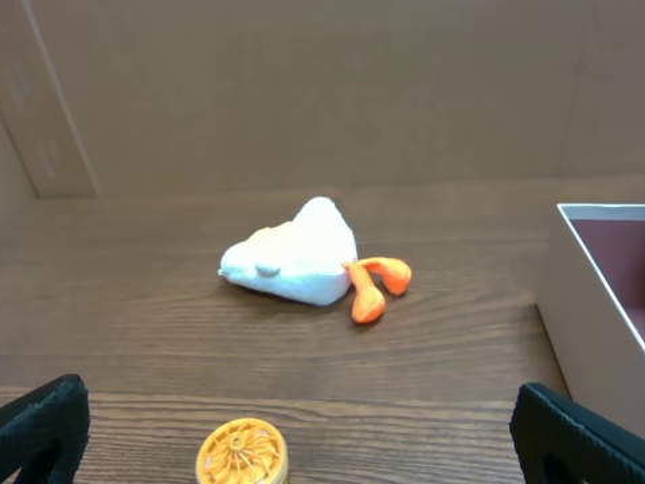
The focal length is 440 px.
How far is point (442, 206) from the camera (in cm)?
52.9
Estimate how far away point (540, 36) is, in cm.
49.4
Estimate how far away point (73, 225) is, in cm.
59.1
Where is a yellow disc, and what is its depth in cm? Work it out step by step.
Location: (243, 449)
Endpoints: (200, 451), (286, 451)
Apparent size = 286 − 200 = 86 px
Physical size ≈ 4.9 cm
Distance from the camera = focal length × physical size / apparent size = 440 × 4.9 / 86 = 25.1 cm
